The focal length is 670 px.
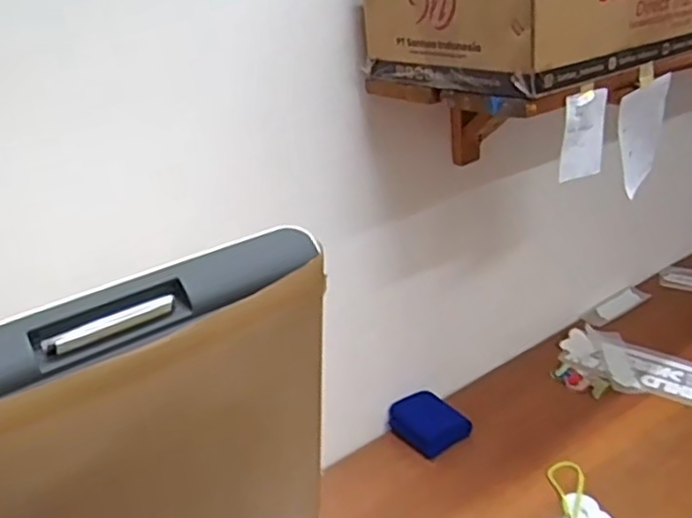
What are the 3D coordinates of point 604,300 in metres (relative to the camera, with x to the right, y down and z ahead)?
(0.583, 0.092, 1.516)

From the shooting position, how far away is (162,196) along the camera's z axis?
793 millimetres

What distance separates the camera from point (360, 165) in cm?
100.9

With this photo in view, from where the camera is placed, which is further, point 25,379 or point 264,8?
point 264,8

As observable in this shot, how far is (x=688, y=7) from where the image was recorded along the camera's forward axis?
32.76 inches

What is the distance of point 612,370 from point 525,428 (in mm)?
233

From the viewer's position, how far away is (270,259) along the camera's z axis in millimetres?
653

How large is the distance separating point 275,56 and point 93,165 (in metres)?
0.255

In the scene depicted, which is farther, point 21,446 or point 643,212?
point 643,212

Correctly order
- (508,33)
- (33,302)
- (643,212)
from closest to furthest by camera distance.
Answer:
1. (508,33)
2. (33,302)
3. (643,212)

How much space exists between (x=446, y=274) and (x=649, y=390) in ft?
1.425

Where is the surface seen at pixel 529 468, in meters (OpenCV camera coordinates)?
(0.302, 0.341, 1.123)

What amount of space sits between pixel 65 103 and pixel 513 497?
850 mm

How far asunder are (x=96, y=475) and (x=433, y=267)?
85.7 centimetres

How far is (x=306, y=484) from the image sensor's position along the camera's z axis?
0.840 metres

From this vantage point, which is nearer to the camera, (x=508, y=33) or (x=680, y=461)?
(x=508, y=33)

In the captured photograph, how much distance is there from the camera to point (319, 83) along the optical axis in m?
0.893

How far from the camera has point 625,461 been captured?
3.736 feet

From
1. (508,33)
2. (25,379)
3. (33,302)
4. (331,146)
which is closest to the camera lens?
(25,379)

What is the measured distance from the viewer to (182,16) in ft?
2.471

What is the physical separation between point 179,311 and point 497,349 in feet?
2.965

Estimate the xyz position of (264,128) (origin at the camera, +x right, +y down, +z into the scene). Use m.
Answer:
(-0.104, -0.168, 0.850)

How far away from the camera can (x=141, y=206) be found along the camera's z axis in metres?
0.787
